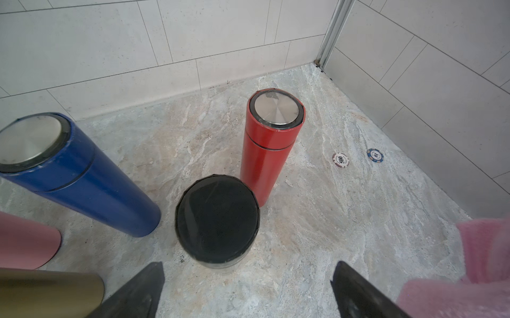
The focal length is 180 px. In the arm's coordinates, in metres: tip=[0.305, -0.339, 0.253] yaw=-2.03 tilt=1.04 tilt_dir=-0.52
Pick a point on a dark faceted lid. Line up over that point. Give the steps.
Dark faceted lid: pixel (216, 210)
Where the gripper would land: (233, 282)
Gap right in the image ≈ -0.020 m
Gap up in the image ≈ 0.037 m
Image right, in the arm's axes = (cos(yaw), sin(yaw)) = (cos(-2.03), sin(-2.03)) = (-0.443, -0.896)
Image up, in the arm's axes = (-sin(yaw), cos(yaw)) = (0.896, -0.443)
Move = gap right * image right + gap up * image up = -0.020 * (-0.443, -0.896) + 0.037 * (0.896, -0.443) = (0.042, 0.002) m
New position = tip + move = (0.305, -0.339) + (0.042, 0.002) = (0.347, -0.337) m
Distance to move = sqrt(0.042^2 + 0.002^2) = 0.042 m
Lined up already (within 0.02 m)? 0.042 >= 0.02, so no
